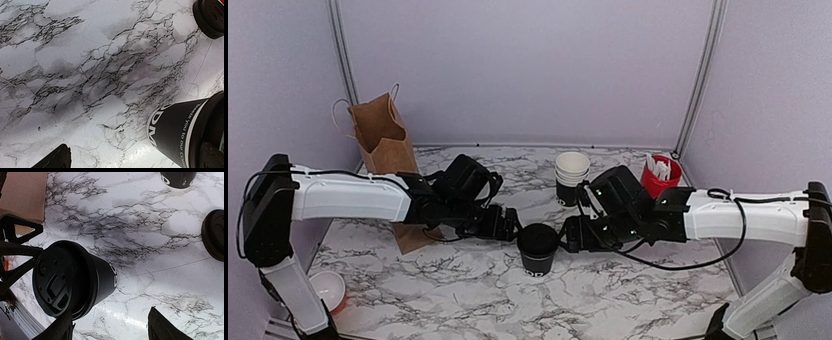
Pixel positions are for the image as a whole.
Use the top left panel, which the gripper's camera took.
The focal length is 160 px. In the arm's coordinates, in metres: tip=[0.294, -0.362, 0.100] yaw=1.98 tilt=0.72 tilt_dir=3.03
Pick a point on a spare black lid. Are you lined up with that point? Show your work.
Spare black lid: at (211, 16)
Where the gripper would land if lowered straight down: (104, 130)
Gap right in the image ~ 0.185 m
Gap up in the image ~ 0.180 m
Image right, in the arm's axes = (cos(yaw), sin(yaw)) = (cos(1.98), sin(1.98)) = (-0.398, 0.917)
Image up, in the arm's axes = (-sin(yaw), cos(yaw)) = (-0.917, -0.398)
Move = gap right * image right + gap up * image up = 0.185 * (-0.398, 0.917) + 0.180 * (-0.917, -0.398) = (-0.239, 0.098) m
New position = tip + move = (0.294, -0.362) + (-0.239, 0.098) = (0.055, -0.264) m
Length of the move = sqrt((-0.239)**2 + 0.098**2) = 0.258 m
Lined up (within 0.02 m)? 0.258 >= 0.02, so no
